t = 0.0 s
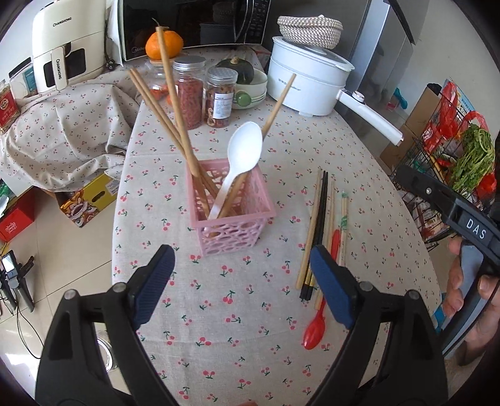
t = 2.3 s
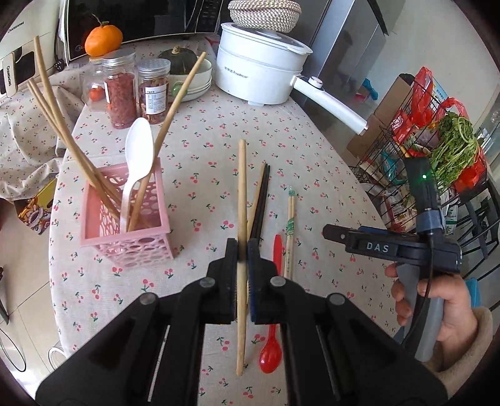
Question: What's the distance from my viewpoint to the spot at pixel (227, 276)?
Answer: 3.3 inches

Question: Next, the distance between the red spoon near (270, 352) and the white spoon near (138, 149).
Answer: 9.8 inches

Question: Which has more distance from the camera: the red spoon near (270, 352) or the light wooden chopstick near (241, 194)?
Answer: the red spoon

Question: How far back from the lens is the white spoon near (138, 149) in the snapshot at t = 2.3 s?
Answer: 5.5 inches

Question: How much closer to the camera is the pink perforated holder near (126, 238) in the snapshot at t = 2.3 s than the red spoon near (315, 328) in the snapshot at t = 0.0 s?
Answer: 2.7 inches

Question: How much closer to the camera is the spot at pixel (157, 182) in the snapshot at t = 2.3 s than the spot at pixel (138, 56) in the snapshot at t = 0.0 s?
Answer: 7.1 inches

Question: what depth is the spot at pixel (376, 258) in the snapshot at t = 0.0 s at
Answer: 10.3 inches

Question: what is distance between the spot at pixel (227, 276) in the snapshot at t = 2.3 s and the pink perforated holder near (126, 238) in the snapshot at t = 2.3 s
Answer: 3.3 inches

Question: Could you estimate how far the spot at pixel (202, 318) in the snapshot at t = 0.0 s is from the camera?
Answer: 7.5 inches

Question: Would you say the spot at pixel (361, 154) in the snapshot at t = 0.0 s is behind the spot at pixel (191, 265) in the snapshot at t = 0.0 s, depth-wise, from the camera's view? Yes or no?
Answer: yes

